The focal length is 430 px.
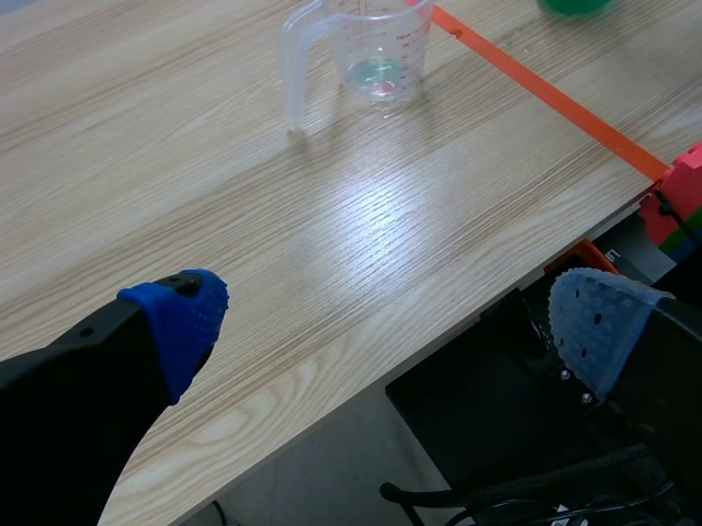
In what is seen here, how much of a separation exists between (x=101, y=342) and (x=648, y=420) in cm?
10.3

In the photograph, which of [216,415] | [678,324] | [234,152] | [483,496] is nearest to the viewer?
[678,324]

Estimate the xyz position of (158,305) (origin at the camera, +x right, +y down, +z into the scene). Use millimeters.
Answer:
(-41, 7, 90)

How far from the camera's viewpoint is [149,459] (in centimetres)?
25.5

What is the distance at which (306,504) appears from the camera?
890mm

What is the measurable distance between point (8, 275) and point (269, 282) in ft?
0.67

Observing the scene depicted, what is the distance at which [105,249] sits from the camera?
1.079ft

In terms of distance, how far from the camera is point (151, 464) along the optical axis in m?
0.25

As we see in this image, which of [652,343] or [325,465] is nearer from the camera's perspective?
[652,343]

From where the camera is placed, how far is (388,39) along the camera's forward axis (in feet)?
1.04

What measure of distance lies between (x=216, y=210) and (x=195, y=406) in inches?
5.87

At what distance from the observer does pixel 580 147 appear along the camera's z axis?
33.7 centimetres

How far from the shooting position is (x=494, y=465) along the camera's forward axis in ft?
1.48

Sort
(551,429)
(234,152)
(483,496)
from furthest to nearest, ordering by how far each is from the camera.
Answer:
(551,429) → (483,496) → (234,152)

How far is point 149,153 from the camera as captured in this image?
0.37 m

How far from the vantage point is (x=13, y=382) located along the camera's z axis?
0.06 metres

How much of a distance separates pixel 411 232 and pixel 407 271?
0.03 meters

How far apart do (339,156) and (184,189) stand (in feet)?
0.42

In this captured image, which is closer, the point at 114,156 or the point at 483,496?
the point at 114,156

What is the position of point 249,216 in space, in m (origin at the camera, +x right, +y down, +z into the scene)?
(-0.081, -0.043, 0.332)

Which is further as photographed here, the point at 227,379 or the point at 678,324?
the point at 227,379

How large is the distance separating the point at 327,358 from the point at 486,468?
0.918ft

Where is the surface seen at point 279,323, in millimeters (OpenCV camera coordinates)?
(-50, 35, 289)
